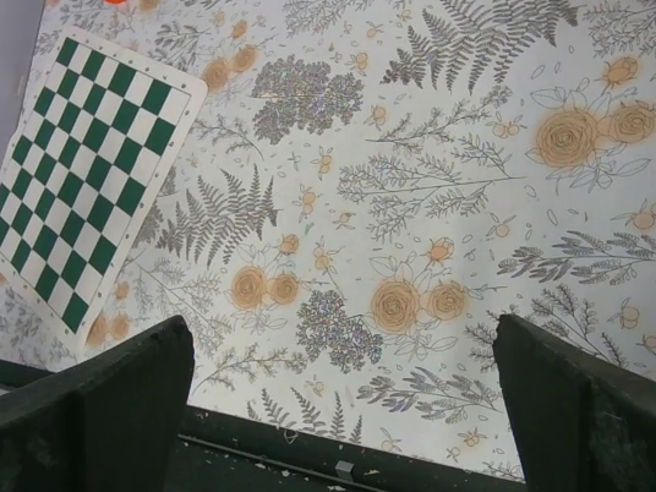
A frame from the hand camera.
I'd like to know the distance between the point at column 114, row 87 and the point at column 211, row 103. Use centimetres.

17.3 cm

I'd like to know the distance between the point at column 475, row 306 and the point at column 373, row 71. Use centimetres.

22.3 cm

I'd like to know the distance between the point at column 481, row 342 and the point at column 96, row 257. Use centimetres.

44.5 cm

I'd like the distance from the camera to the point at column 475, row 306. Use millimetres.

373 mm

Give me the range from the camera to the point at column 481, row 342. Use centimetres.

36.5 cm

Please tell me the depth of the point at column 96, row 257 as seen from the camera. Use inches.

23.9 in

